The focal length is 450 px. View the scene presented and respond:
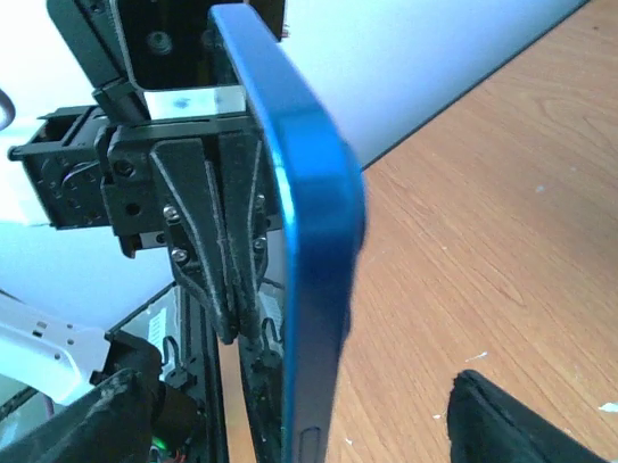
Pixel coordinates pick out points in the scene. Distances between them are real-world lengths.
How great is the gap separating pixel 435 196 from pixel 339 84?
239mm

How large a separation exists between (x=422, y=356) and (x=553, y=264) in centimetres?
13.9

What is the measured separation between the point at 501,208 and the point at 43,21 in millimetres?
558

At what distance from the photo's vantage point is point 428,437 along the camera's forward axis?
1.174 feet

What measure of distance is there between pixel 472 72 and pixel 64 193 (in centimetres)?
63.4

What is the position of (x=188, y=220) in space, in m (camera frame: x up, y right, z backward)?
(0.004, -0.041, -0.151)

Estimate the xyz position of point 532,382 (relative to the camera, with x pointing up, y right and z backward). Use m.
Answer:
(-0.115, 0.168, -0.340)

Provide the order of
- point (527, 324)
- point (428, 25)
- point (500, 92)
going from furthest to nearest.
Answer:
point (428, 25)
point (500, 92)
point (527, 324)

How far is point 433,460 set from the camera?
13.58 inches

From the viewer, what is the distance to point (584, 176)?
0.43 m

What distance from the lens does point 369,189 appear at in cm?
61.9

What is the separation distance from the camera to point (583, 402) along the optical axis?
31.4 centimetres

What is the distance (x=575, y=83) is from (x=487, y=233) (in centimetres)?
22.2

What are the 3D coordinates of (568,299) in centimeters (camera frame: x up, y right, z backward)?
(-5.5, 20.9, -36.5)

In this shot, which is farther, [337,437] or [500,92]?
[500,92]

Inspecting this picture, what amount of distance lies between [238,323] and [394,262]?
384 mm

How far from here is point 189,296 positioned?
28.20 inches

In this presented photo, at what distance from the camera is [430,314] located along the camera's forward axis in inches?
17.01

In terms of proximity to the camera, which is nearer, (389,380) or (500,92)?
(389,380)

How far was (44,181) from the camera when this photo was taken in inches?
10.02

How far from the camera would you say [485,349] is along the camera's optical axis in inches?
14.87

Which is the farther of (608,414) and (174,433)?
(174,433)

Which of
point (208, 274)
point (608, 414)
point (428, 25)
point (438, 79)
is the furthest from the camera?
point (438, 79)
